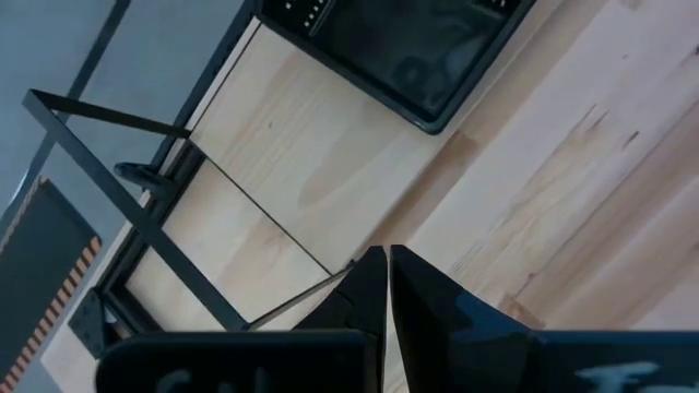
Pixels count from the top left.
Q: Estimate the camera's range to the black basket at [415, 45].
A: Looks like 0.277 m.
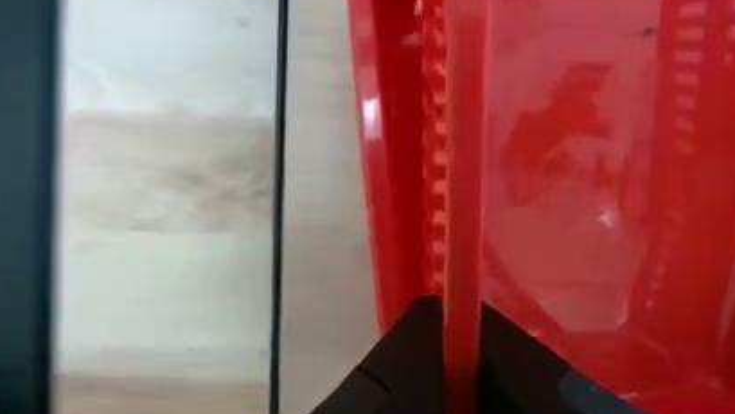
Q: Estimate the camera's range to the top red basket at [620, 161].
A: Looks like 0.183 m.
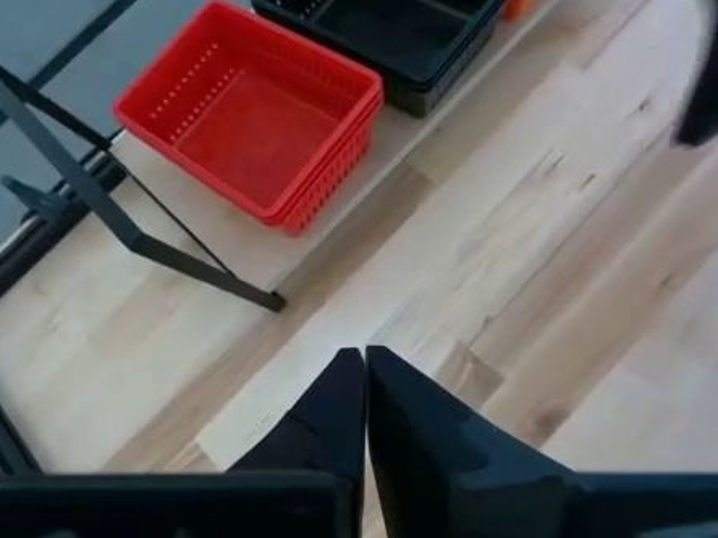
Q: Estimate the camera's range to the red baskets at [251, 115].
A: Looks like 0.406 m.
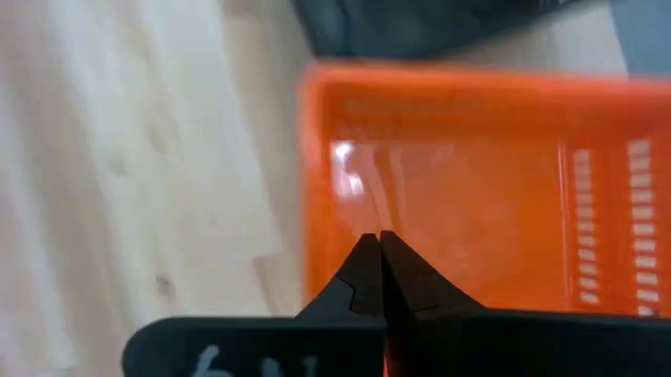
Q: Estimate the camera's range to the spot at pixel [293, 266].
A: Looks like 0.214 m.
